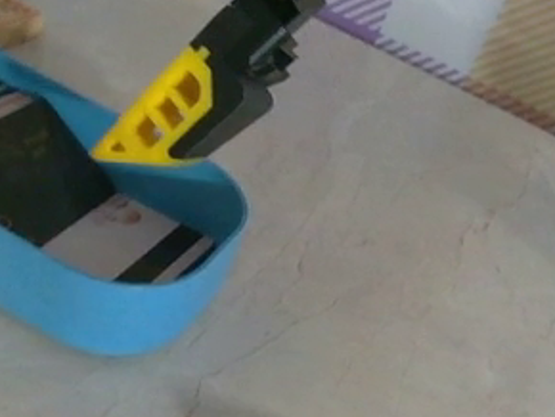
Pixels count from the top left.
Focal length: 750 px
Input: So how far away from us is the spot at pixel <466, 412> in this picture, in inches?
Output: It's about 12.6 inches away.
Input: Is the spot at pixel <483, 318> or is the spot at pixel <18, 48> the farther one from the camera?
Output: The spot at pixel <18, 48>.
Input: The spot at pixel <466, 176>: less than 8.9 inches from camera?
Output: no
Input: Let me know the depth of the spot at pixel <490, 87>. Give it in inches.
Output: 26.9 inches.
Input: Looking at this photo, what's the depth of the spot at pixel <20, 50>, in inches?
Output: Roughly 17.8 inches.
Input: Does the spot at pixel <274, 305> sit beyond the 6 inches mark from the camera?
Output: yes
